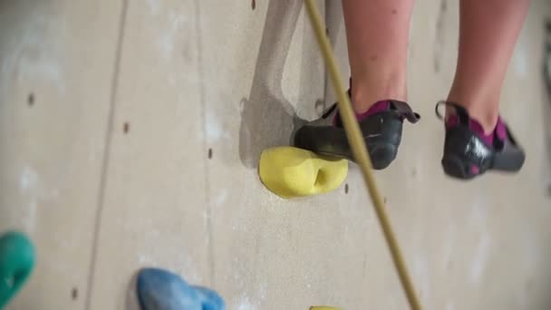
The black climbing shoe at column 371, row 130 less wide than 0.3 metres?
a: Yes
b: No
=> a
Longest visible extent of the yellow climbing hold at bottom at column 300, row 171?
a: 0.07 metres
b: 0.04 metres
c: 0.02 metres
d: 0.13 metres
=> d
Depth to the yellow climbing hold at bottom at column 300, row 171, please.
a: 2.57 metres
b: 1.47 metres
c: 0.84 metres
d: 0.48 metres
=> b
